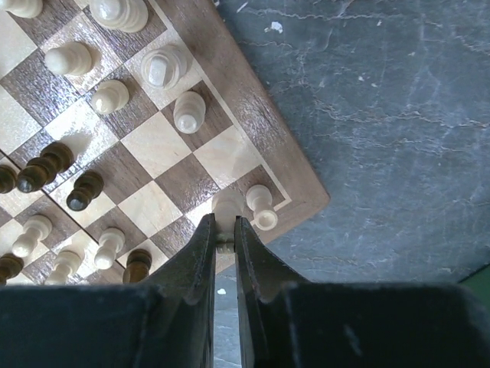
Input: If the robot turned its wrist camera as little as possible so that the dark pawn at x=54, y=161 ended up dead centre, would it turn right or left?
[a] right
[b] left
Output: [b] left
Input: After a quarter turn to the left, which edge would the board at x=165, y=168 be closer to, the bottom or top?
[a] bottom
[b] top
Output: [a] bottom
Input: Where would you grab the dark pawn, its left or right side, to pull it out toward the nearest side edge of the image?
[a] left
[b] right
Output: [a] left
